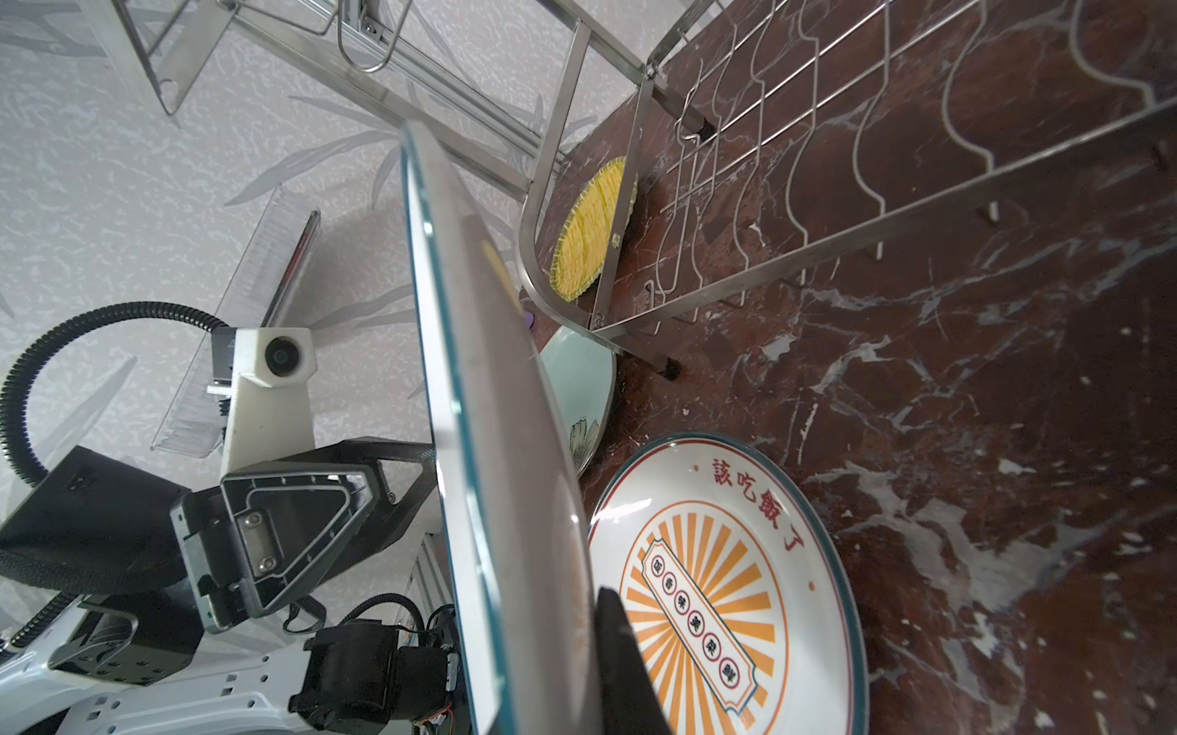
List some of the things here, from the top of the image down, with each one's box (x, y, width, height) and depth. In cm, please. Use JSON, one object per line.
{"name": "metal wire dish rack", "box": [519, 0, 658, 371], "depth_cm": 34.2}
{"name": "yellow woven basket", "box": [550, 156, 86, 146], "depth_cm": 55.4}

